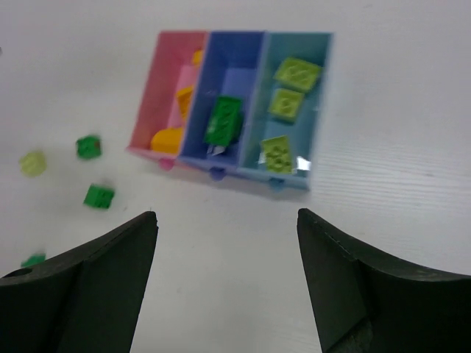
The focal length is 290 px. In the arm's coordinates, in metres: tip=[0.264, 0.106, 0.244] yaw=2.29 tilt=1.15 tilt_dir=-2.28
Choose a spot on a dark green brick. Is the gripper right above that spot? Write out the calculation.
Dark green brick: at (224, 120)
Where the gripper would land: (288, 236)
Offset right in the image ≈ -0.066 m
Offset up in the image ≈ 0.144 m
Image right, in the arm's axes = (cos(yaw), sin(yaw)) = (cos(2.29), sin(2.29)) = (-0.659, 0.752)
Image up, in the arm's axes = (-sin(yaw), cos(yaw)) = (-0.752, -0.659)
Move = offset right · image right + offset up · image up = -0.066 · (-0.659, 0.752) + 0.144 · (-0.752, -0.659) = (-0.065, -0.145) m
Target = tip + move = (0.264, 0.106) + (-0.065, -0.145) = (0.199, -0.039) m
Length of the move = √((-0.065)² + (-0.145)²) = 0.159 m
Lined up (within 0.02 m)? 0.159 ≥ 0.02, so no
